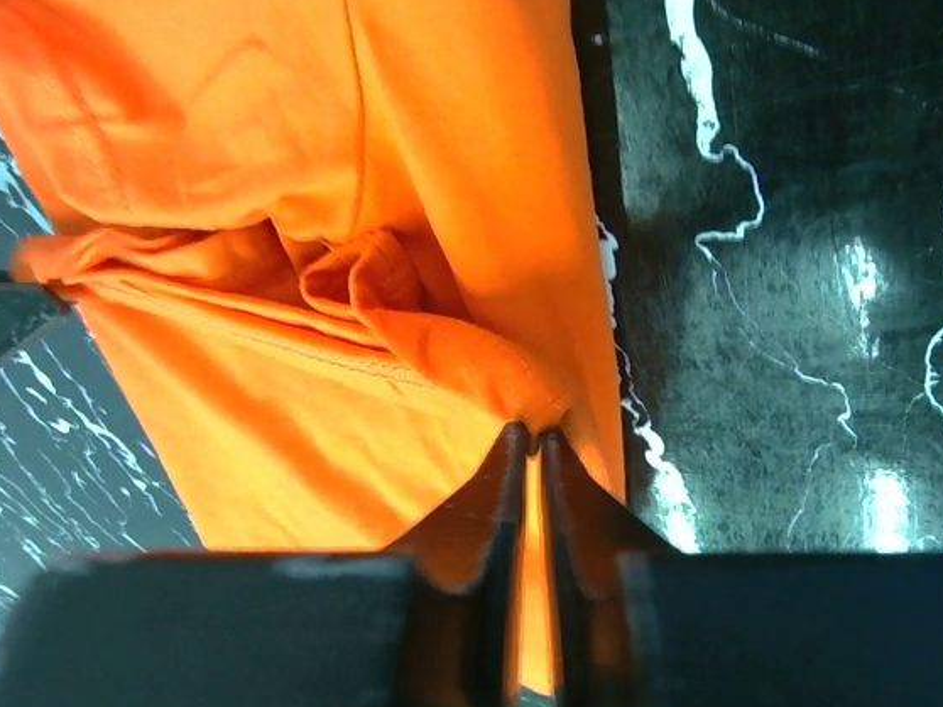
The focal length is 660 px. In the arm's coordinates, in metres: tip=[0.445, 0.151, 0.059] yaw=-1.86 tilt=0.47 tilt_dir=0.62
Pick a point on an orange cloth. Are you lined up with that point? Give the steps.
Orange cloth: pixel (301, 153)
Going straight down, the gripper lands at: (558, 392)
Gap right in the picture ≈ -0.065 m
Gap up in the picture ≈ 0.051 m
Picture right, in the arm's axes = (cos(yaw), sin(yaw)) = (cos(-1.86), sin(-1.86)) = (-0.285, -0.958)
Picture up, in the arm's axes = (-sin(yaw), cos(yaw)) = (0.958, -0.285)
Move = gap right * picture right + gap up * picture up = -0.065 * (-0.285, -0.958) + 0.051 * (0.958, -0.285) = (0.067, 0.048) m
Goal = tip + move = (0.445, 0.151) + (0.067, 0.048) = (0.512, 0.199) m
Distance to move = sqrt(0.067^2 + 0.048^2) = 0.082 m
Lined up (within 0.02 m)? 0.082 >= 0.02, so no
